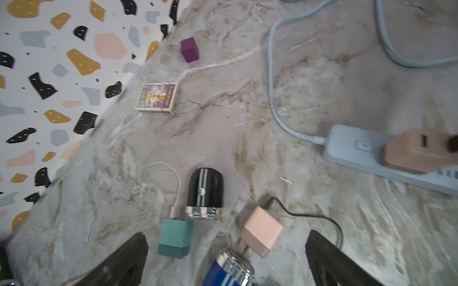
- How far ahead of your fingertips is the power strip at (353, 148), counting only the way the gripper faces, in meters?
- 0.119 m.
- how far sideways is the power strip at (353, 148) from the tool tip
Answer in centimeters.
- 16.2 cm to the right.
